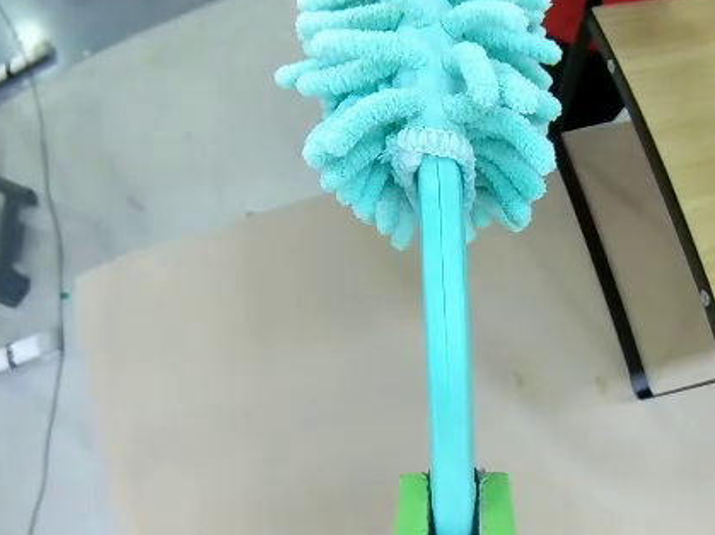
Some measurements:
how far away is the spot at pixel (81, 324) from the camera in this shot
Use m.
Estimated at 0.474 meters.
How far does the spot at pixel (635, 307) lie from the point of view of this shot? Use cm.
Looks like 40.4 centimeters.
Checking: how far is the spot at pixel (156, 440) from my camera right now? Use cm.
Roughly 43.6 centimeters from the viewpoint.
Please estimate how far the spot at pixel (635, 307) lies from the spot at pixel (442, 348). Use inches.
That's roughly 12.9 inches.
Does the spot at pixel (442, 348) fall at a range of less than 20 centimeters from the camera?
yep
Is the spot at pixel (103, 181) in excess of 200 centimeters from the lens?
nope
